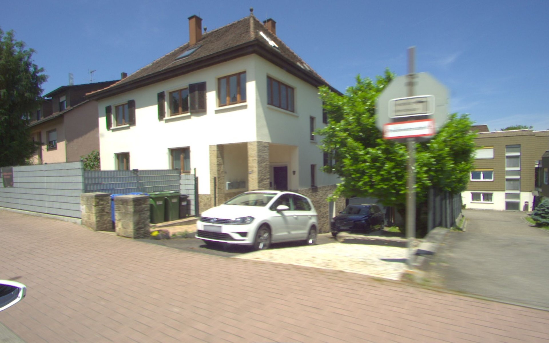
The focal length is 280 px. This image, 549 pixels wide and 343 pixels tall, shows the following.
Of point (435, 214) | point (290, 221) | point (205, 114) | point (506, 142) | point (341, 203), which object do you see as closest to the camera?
point (290, 221)

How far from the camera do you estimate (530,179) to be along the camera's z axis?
34401 mm

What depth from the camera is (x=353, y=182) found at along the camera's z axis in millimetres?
8768

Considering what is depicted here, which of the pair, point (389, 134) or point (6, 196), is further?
point (6, 196)

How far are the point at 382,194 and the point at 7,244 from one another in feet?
31.1

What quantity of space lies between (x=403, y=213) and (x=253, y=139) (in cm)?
624

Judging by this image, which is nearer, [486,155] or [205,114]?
[205,114]

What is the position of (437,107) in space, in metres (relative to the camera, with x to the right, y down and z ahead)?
(2.17, -0.89, 3.76)

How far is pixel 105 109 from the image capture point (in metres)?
17.1

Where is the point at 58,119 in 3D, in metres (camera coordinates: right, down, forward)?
(-16.58, -4.21, 21.49)

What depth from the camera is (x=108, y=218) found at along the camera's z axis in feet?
26.3

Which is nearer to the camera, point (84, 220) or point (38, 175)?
point (84, 220)

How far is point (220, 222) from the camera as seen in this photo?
246 inches

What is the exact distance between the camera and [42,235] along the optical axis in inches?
268

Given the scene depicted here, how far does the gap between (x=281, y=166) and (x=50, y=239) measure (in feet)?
34.6

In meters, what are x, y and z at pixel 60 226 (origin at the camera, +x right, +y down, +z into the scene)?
(-5.99, 1.33, 7.84)

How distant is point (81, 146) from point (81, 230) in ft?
56.1

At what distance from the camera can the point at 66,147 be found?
67.7 ft

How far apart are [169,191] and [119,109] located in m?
9.05

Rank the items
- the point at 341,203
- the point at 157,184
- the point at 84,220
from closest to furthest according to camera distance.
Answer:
the point at 84,220
the point at 157,184
the point at 341,203

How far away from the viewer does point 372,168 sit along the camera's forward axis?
852cm

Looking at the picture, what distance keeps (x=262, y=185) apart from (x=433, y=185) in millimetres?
5991

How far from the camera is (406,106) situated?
3.82 metres
